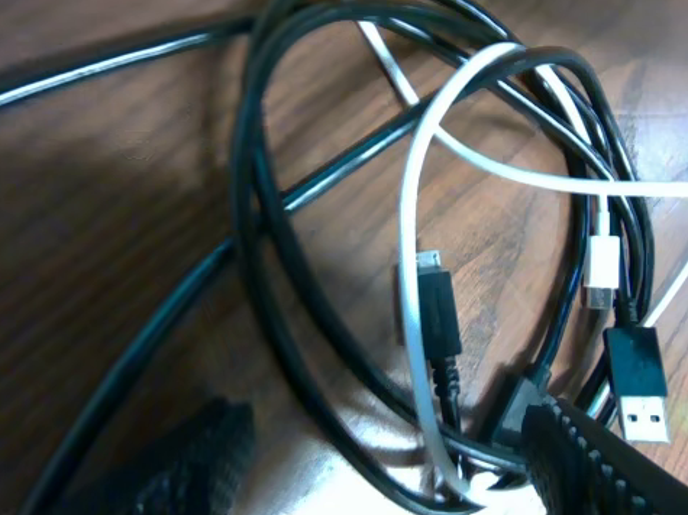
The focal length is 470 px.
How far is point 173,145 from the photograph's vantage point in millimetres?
101

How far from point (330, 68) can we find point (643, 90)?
12.9 cm

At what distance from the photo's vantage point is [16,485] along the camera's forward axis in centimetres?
8.7

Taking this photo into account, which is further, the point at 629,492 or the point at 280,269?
the point at 280,269

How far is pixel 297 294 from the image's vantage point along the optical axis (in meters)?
0.11

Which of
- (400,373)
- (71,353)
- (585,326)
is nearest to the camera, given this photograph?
(71,353)

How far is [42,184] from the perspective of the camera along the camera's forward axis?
3.60 inches

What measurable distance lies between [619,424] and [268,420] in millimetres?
101

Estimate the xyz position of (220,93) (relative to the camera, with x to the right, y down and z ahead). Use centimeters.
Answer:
(-2.6, -3.6, 10.5)

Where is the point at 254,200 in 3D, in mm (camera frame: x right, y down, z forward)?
(-18, -12, 100)

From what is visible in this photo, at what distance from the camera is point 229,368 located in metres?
0.10

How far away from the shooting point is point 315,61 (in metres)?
0.12

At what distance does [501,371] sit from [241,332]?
76 mm

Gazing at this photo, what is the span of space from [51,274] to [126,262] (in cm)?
1.2

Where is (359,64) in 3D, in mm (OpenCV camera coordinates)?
(4, -49, 120)

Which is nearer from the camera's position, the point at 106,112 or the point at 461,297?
the point at 106,112

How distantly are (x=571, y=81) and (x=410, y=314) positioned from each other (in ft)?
0.35

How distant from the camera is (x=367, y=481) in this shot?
0.11 m

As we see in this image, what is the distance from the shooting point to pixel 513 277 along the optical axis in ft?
0.45

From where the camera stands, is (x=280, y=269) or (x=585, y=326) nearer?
(x=280, y=269)

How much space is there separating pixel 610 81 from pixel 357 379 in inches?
5.48

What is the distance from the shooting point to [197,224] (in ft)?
0.33

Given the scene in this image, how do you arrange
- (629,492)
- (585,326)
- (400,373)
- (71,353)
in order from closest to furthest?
1. (629,492)
2. (71,353)
3. (400,373)
4. (585,326)
